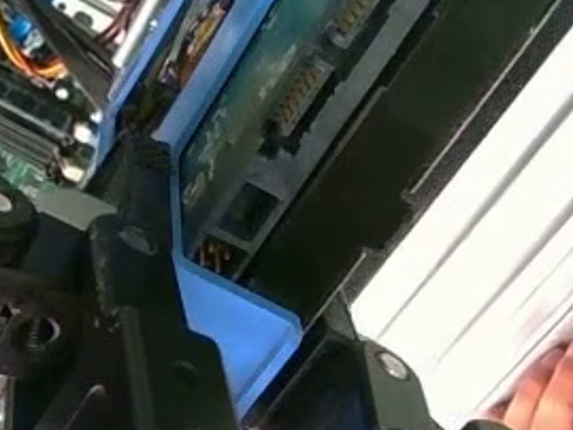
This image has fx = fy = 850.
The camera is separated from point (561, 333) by 50.9 cm.
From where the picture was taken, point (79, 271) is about 11.3 cm away.
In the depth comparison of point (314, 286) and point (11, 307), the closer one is point (11, 307).
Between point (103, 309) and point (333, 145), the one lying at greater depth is point (333, 145).
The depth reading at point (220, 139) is 14.0 cm.
